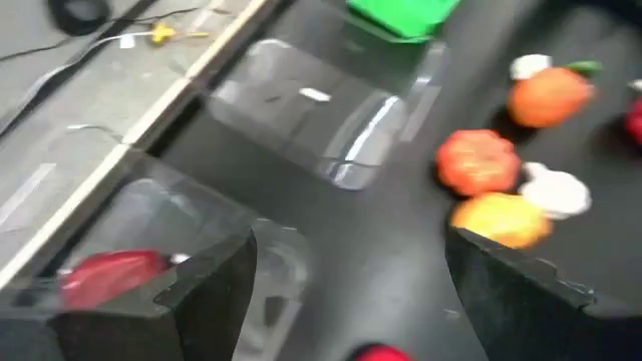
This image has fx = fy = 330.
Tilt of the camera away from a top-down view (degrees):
20 degrees
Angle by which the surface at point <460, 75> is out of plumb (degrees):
90 degrees
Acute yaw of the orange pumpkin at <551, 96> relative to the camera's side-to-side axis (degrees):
14 degrees
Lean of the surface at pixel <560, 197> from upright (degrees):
80 degrees
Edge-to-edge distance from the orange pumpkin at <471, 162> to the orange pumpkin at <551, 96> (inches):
2.5 inches
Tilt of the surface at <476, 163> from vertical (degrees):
81 degrees
